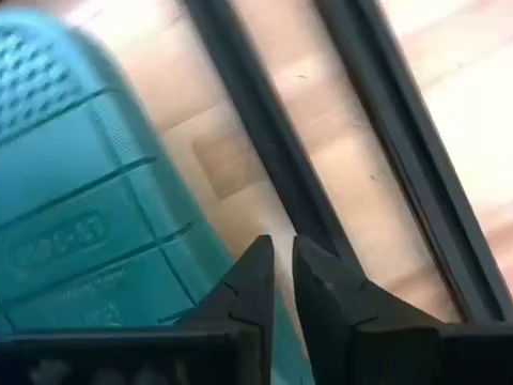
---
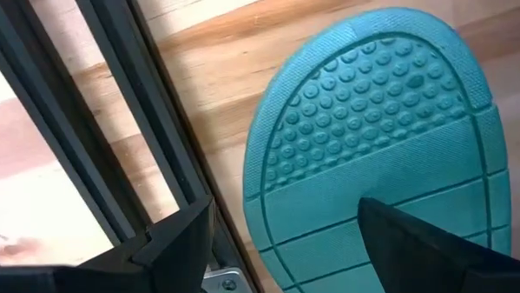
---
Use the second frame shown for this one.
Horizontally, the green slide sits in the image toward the right.
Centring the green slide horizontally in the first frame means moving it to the right.
